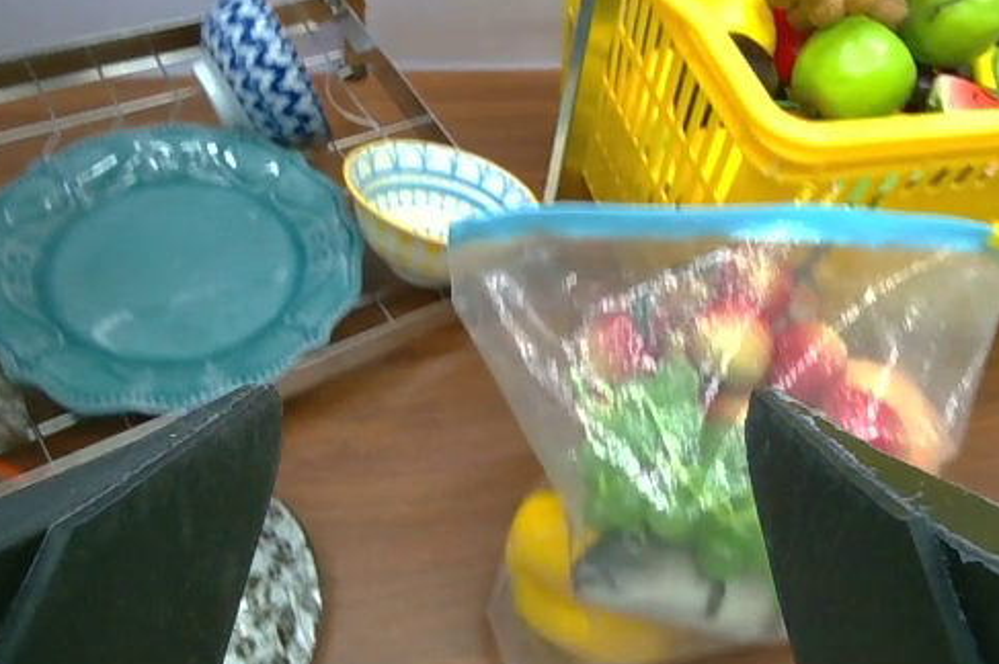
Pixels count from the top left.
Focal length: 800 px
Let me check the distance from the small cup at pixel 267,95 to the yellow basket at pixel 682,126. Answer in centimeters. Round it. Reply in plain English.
My estimate is 25 centimeters.
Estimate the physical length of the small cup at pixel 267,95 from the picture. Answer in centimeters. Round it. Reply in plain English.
Probably 10 centimeters.
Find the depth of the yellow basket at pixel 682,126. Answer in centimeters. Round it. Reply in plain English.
About 42 centimeters.
